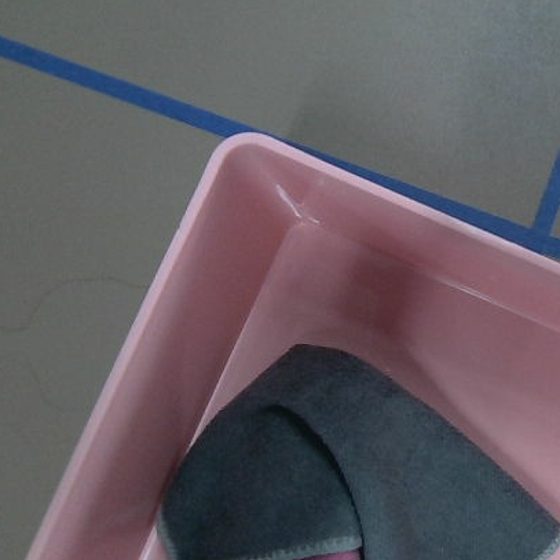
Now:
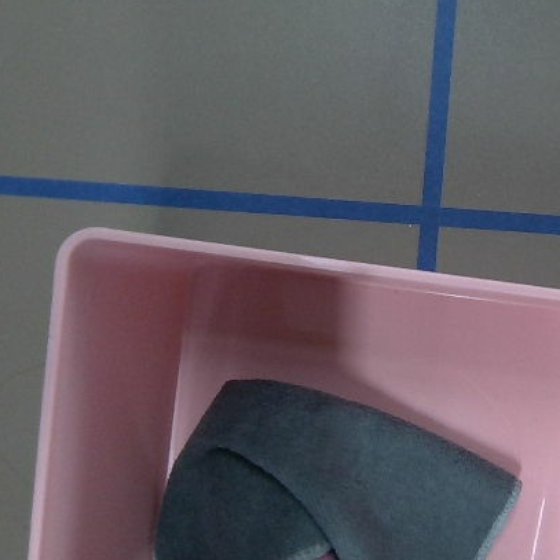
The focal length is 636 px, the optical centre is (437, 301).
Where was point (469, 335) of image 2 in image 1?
[547, 366]
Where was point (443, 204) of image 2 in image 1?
[553, 233]
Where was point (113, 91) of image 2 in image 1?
[268, 40]
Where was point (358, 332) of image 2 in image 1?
[438, 333]
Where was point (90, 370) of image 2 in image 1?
[196, 281]
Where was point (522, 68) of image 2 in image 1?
out of view
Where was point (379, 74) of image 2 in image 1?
[524, 97]
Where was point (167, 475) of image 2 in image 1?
[199, 428]
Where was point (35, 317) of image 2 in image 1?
[116, 230]
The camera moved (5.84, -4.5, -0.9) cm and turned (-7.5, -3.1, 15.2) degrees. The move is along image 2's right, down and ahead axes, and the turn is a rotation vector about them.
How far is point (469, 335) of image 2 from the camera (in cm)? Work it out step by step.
Same point in image 1: (547, 366)
Lens distortion: small
Without the rotation = (547, 366) rotated by (7.5, 3.1, -15.2) degrees = (585, 248)
Shift in x = 585 - 469 = 116 px
Pixels from centre = 585 - 437 = 148 px
Depth = (focal length * move right - pixels from centre * move ahead) / shift = (636 * 5.84 - 148 * (-0.9)) / 116 = (3714.24 - (-133.2)) / 116 = 3847.44 / 116 = 33.2 cm
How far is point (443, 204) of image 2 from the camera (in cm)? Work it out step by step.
Same point in image 1: (553, 233)
Lens distortion: small
Without the rotation = (553, 233) rotated by (7.5, 3.1, -15.2) degrees = (558, 113)
Shift in x = 558 - 443 = 115 px
Pixels from centre = 558 - 437 = 121 px
Depth = (focal length * move right - pixels from centre * move ahead) / shift = (636 * 5.84 - 121 * (-0.9)) / 115 = (3714.24 - (-108.9)) / 115 = 3823.14 / 115 = 33.2 cm
